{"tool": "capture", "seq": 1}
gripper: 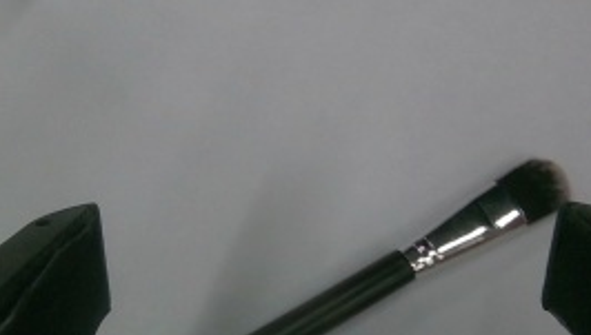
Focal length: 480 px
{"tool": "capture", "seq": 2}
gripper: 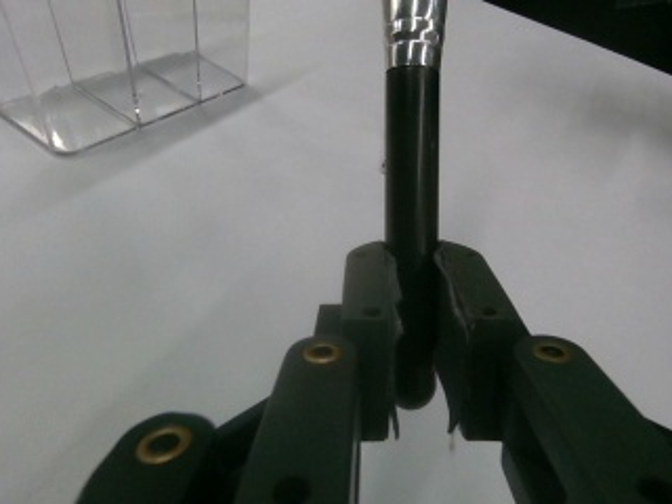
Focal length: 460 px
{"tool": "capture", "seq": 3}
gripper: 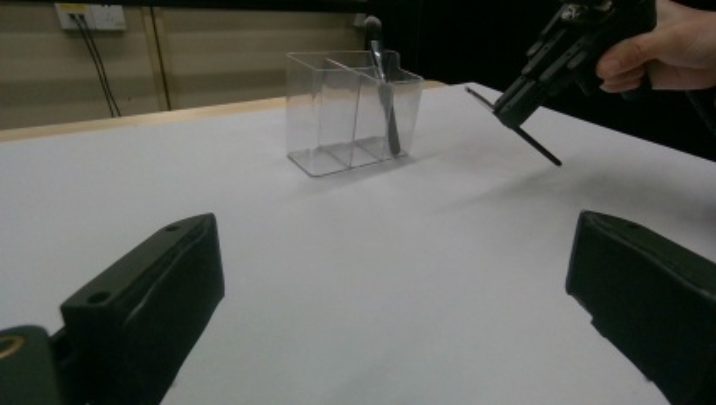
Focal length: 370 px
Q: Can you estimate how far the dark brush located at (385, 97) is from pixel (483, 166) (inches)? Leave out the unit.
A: 5.7
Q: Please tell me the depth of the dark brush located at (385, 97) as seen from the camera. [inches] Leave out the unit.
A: 13.6
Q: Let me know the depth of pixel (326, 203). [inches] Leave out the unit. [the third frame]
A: 12.4
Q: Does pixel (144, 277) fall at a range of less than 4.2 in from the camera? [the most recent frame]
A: Yes
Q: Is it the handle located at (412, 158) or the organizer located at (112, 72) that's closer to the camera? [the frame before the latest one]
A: handle
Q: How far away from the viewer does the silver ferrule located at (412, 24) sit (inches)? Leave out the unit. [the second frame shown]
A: 3.3
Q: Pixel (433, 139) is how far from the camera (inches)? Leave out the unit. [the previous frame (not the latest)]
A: 3.4
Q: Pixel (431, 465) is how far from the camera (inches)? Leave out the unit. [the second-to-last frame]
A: 6.0
